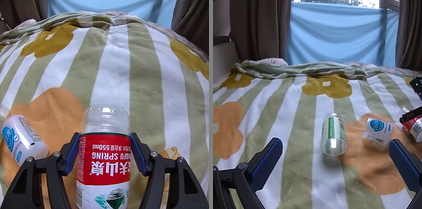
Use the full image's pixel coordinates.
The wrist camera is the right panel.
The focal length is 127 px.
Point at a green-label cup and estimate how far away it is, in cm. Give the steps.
Position in the image: (334, 136)
Edges: (321, 134), (345, 134)
Size in pixels = 345 - 321 = 24 px
Actual size ≈ 5.5 cm
Depth = focal length · actual size / size in pixels = 127 · 5.5 / 24 = 29.1 cm
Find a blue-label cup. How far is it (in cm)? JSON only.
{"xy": [378, 130], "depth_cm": 30.1}
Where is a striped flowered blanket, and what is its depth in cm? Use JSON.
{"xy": [295, 111], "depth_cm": 42.8}
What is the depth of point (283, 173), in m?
0.224
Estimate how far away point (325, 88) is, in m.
0.583
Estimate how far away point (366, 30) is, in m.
1.008
